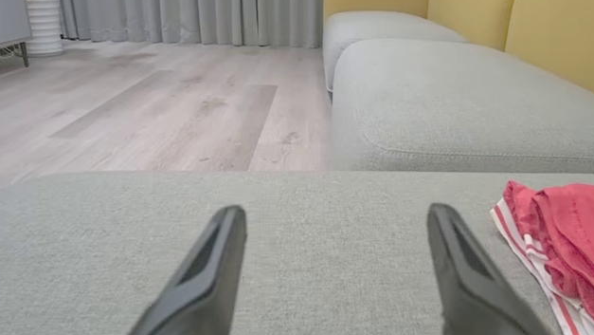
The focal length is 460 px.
Checking pixel (x=425, y=23) against pixel (x=544, y=199), the farther from the camera turns out to be pixel (x=425, y=23).
Measured point to point, pixel (x=228, y=21) and pixel (x=62, y=273) are 3.61 m apart.
distance from pixel (x=93, y=71) to pixel (x=425, y=23) is roughly 1.83 m
Pixel (x=62, y=273) lies at roughly 0.31 m from the camera.
The distance between the lens and pixel (x=228, y=21) is 3.69 m.
Pixel (x=83, y=19) has a depth from the camera of 3.73 m.
